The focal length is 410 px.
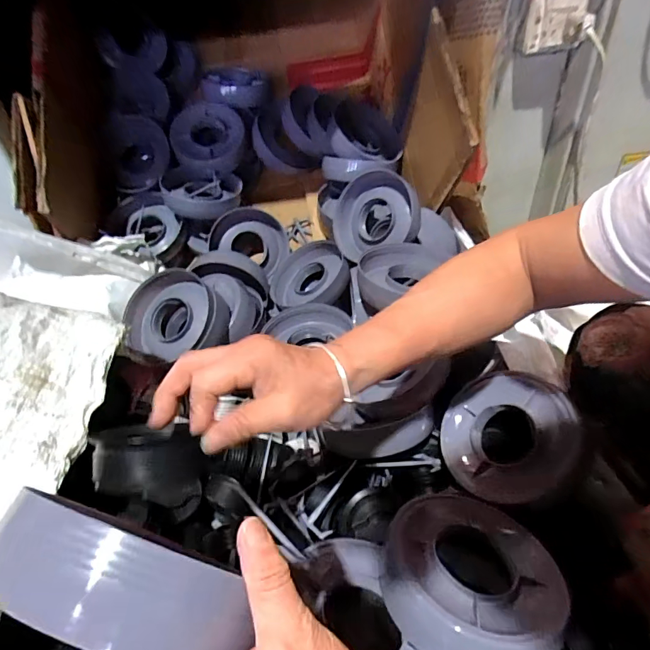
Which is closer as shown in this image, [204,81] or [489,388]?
[489,388]

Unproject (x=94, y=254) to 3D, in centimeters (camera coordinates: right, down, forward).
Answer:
(-36.6, -11.2, 65.4)

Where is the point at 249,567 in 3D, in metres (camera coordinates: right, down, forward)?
(-0.037, 0.117, 0.198)

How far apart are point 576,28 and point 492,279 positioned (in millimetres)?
541

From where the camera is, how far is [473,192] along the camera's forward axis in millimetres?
717

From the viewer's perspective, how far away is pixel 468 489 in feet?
1.539

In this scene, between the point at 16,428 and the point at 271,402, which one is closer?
the point at 271,402

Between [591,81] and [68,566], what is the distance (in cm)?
87.4

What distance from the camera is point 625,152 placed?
0.703 m

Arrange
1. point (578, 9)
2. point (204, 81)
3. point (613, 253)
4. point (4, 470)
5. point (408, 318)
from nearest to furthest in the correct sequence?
point (613, 253) < point (408, 318) < point (4, 470) < point (578, 9) < point (204, 81)

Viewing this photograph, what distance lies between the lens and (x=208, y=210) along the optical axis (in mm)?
763

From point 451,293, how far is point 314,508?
0.327 metres

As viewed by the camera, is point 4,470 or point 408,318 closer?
point 408,318

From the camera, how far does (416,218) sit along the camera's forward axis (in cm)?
67.9

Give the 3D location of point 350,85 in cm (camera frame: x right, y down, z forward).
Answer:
(6.0, -56.7, 97.3)

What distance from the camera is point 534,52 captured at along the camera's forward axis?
0.627 meters

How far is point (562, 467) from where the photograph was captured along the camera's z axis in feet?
1.386

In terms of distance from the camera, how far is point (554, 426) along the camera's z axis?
0.440 meters

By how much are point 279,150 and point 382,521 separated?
2.357ft

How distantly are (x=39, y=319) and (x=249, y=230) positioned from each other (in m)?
0.413

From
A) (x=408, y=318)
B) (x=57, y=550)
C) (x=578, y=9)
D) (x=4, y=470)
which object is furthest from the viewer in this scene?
(x=578, y=9)

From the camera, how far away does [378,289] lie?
1.825 ft

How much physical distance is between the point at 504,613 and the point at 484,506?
10.4 cm
